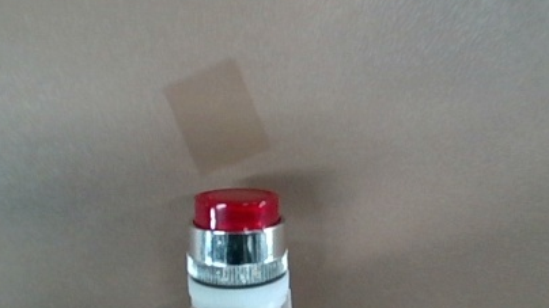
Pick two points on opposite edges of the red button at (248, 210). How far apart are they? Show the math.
Real size ≈ 2.3 cm
Endpoints: (195, 210), (279, 210)
Size in pixels = 279 − 195 = 84 px
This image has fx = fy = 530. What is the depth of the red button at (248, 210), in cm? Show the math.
Distance from the camera = focal length × real size ÷ size in pixels = 530 × 2.3 ÷ 84 = 14.5 cm
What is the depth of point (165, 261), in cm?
16.5
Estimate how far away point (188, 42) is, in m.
0.15
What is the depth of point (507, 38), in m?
0.15
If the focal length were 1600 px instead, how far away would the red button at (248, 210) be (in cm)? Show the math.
Distance from the camera = focal length × real size ÷ size in pixels = 1600 × 2.3 ÷ 84 = 43.8 cm
